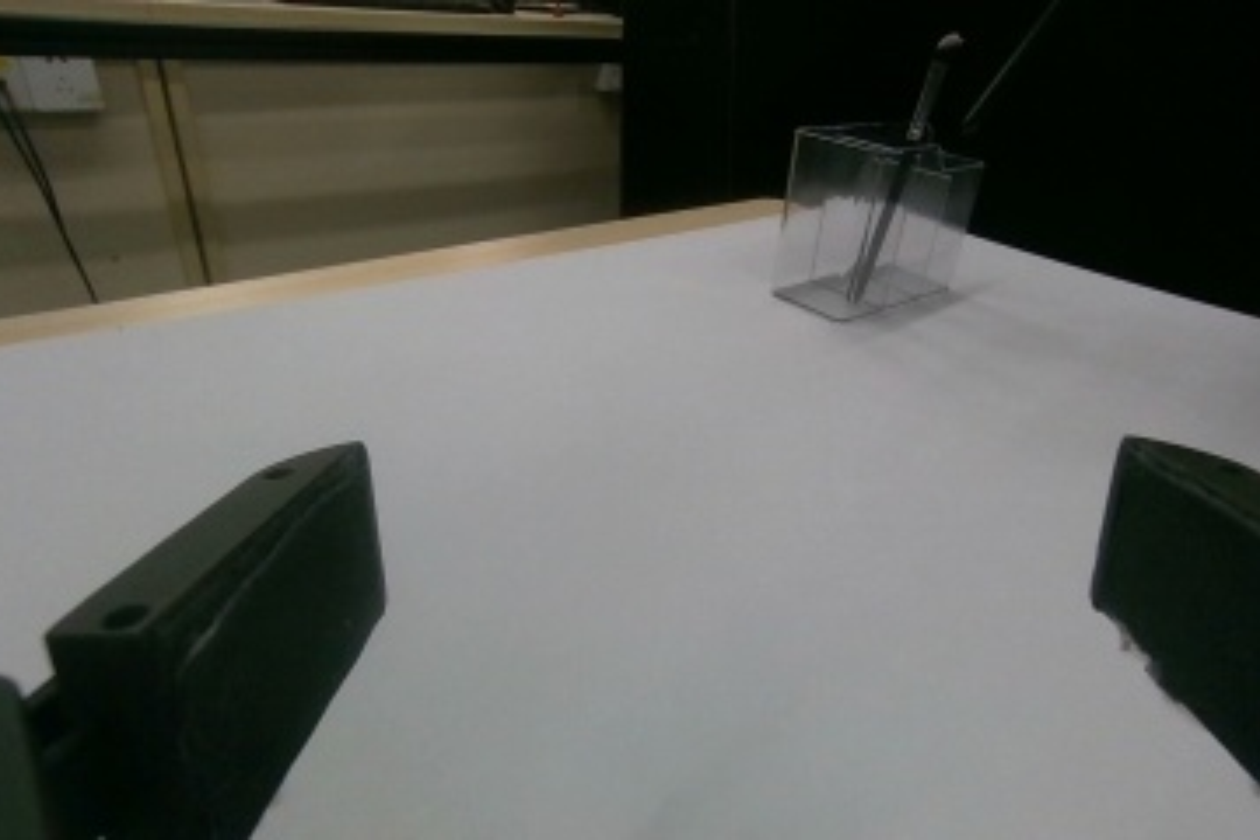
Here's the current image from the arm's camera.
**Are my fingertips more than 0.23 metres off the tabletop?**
No

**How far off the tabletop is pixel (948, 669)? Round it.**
0.00 metres

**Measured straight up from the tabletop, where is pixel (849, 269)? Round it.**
0.03 metres

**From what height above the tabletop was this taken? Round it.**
0.17 metres

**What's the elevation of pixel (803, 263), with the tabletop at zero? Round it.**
0.03 metres

